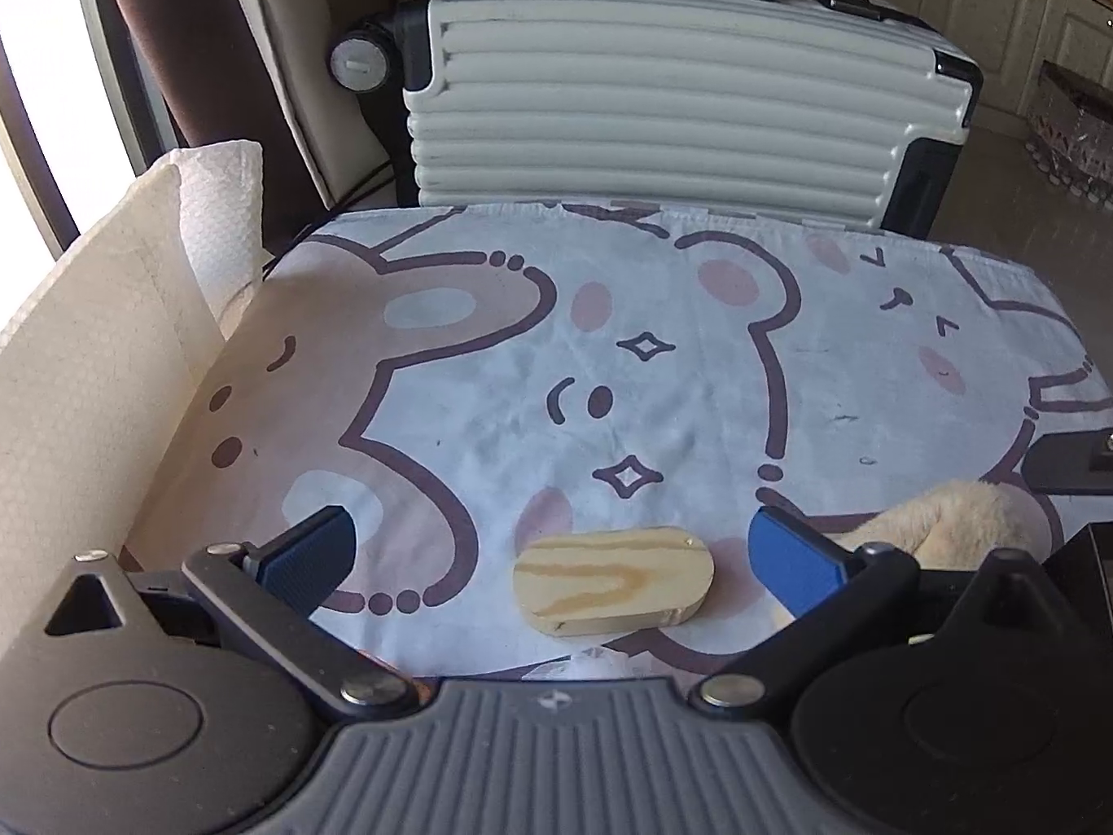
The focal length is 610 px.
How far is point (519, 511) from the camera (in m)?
0.317
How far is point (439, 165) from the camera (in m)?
0.491
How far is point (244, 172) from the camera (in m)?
0.372
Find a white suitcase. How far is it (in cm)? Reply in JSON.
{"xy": [547, 75], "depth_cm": 42.4}
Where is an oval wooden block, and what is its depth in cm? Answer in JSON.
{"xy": [615, 579], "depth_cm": 26.7}
